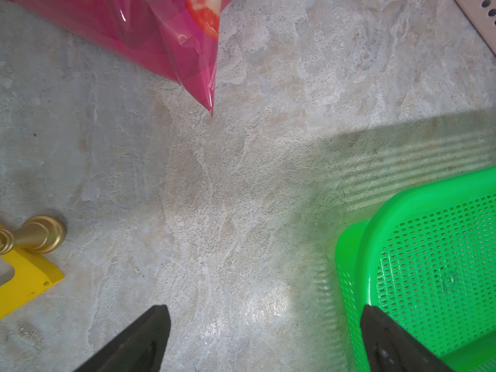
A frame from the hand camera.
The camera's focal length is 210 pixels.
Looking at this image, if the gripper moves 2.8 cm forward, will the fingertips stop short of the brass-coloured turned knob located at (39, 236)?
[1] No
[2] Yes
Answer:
2
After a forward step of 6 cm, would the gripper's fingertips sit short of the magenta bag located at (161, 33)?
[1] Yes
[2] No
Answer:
1
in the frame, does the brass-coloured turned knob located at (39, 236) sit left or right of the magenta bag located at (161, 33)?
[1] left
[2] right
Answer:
1
